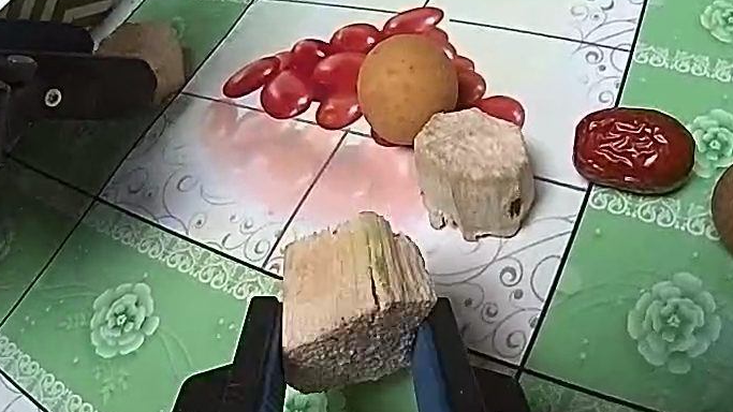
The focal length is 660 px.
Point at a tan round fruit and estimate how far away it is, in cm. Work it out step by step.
Pixel: (406, 74)
Edges: (365, 118), (445, 51)
Size in pixels = sqrt((445 - 365)^2 + (118 - 51)^2) = 104 px
Real size ≈ 2.6 cm
Distance = focal length * real size / size in pixels = 660 * 2.6 / 104 = 16.5 cm
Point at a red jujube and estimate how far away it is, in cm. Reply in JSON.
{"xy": [635, 149], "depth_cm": 13.7}
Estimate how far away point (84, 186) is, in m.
0.203
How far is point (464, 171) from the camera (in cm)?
14.0
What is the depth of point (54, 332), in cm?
16.8
